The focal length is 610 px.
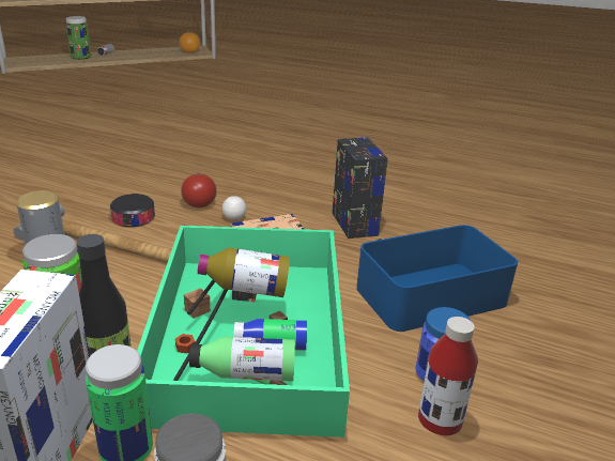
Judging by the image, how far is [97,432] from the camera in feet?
2.161

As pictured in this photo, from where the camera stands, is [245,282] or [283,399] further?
[245,282]

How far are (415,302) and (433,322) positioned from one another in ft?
0.370

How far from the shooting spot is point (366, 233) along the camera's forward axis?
1172 millimetres

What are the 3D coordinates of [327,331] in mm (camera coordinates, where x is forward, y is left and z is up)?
(917, -30, -151)

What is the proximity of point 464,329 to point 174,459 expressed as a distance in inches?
13.57

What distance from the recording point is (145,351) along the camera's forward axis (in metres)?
0.769

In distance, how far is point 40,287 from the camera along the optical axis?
0.633 metres

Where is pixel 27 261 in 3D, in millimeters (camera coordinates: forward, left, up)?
(833, 393, -43)

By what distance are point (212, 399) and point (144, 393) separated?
8.9 cm

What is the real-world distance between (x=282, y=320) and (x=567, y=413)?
1.269 ft

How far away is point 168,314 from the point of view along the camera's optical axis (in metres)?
0.913

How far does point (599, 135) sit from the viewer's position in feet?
5.657

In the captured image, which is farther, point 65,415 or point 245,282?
point 245,282

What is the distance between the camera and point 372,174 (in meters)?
1.112

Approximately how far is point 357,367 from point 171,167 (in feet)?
2.518

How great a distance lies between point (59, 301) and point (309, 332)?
0.398 m

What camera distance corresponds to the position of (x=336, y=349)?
32.62 inches

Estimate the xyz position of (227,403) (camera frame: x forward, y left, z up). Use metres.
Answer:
(0.716, 0.095, -0.205)

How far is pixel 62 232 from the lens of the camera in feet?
3.366
